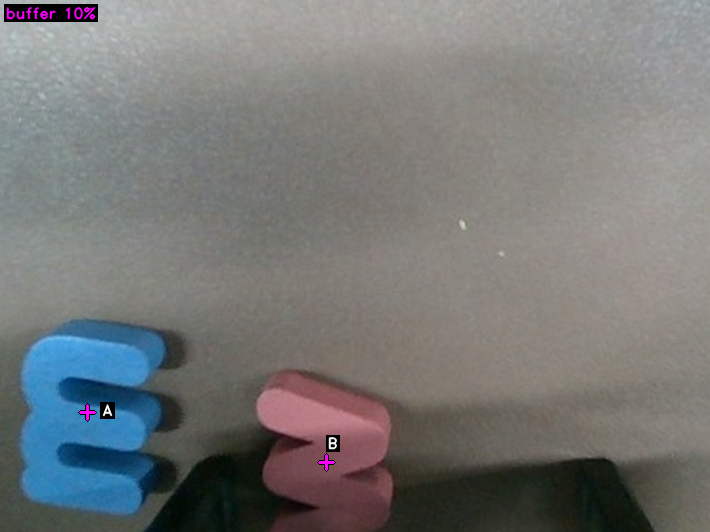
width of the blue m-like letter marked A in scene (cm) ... 2.5
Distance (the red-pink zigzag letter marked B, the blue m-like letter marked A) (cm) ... 4.6
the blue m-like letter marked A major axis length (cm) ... 3.8
